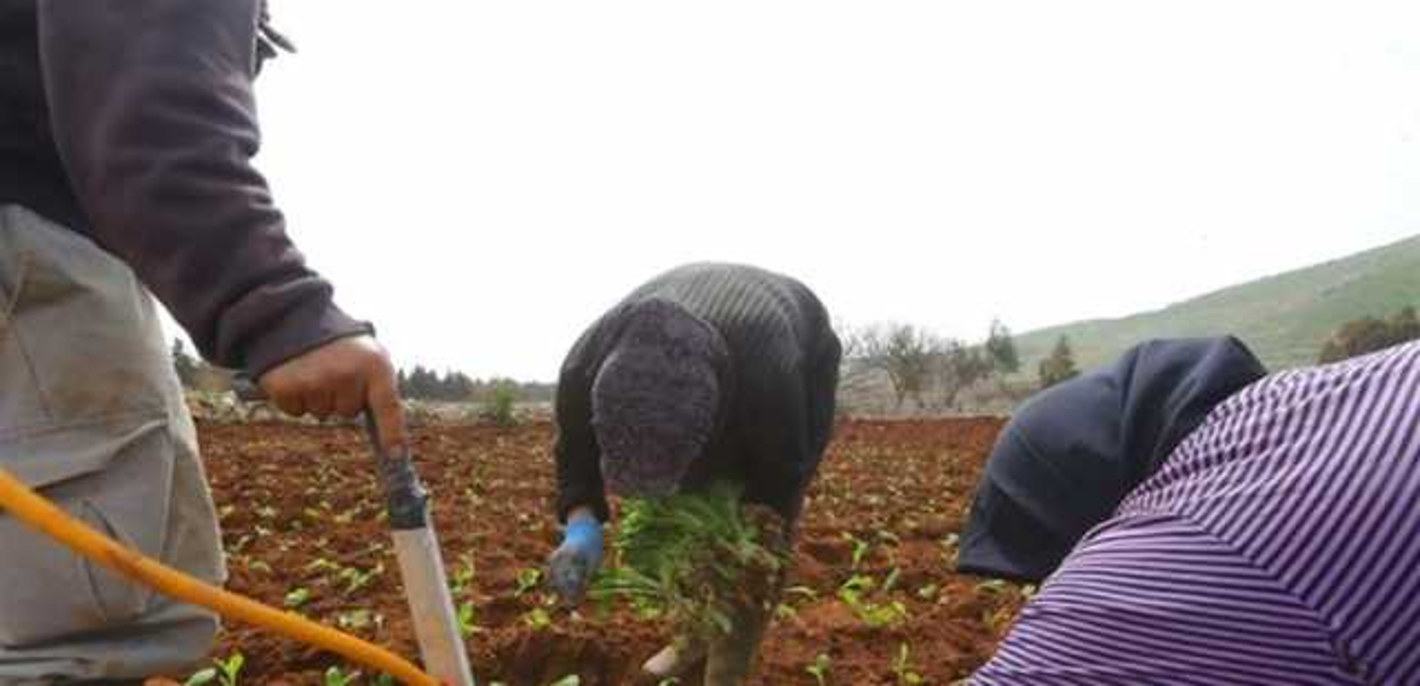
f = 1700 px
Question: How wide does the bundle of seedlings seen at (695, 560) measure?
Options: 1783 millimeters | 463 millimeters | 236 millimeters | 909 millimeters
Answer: 236 millimeters

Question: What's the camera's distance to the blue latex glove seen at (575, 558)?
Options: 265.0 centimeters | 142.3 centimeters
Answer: 265.0 centimeters

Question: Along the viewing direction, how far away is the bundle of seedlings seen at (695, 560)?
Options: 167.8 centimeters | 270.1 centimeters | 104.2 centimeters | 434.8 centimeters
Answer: 270.1 centimeters

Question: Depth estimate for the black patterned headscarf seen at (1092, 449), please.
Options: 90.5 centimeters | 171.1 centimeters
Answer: 171.1 centimeters

